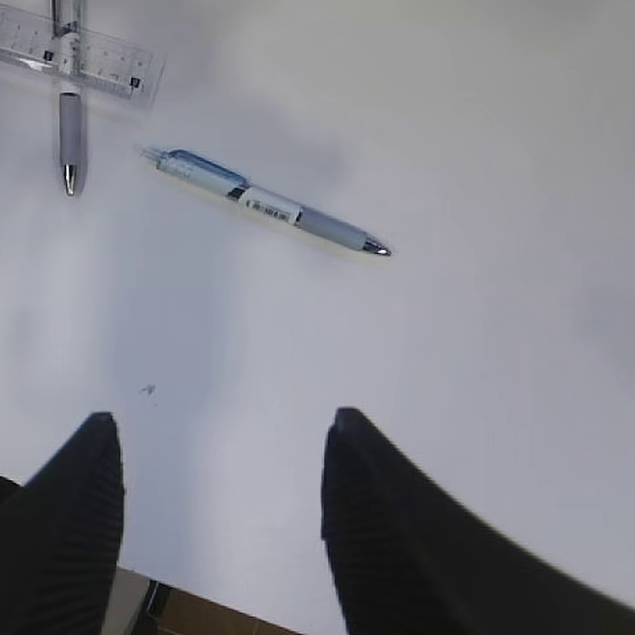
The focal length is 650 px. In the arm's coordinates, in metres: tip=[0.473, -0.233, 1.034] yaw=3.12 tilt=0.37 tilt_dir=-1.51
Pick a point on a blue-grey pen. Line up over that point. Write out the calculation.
Blue-grey pen: at (181, 164)
Spot straight below the gripper: (222, 312)
Offset right in the picture ≈ -0.022 m
Offset up in the picture ≈ 0.083 m
Picture right, in the arm's axes = (cos(yaw), sin(yaw)) = (cos(3.12), sin(3.12)) = (-1.000, 0.022)
Picture up, in the arm's axes = (-sin(yaw), cos(yaw)) = (-0.022, -1.000)
Move = offset right × picture right + offset up × picture up = -0.022 × (-1.000, 0.022) + 0.083 × (-0.022, -1.000) = (0.020, -0.083) m
New position = tip + move = (0.473, -0.233) + (0.020, -0.083) = (0.493, -0.316) m
Length of the move = √(0.020² + (-0.083)²) = 0.085 m
Lined up before moving (within 0.02 m)? 0.085 ≥ 0.02, so no
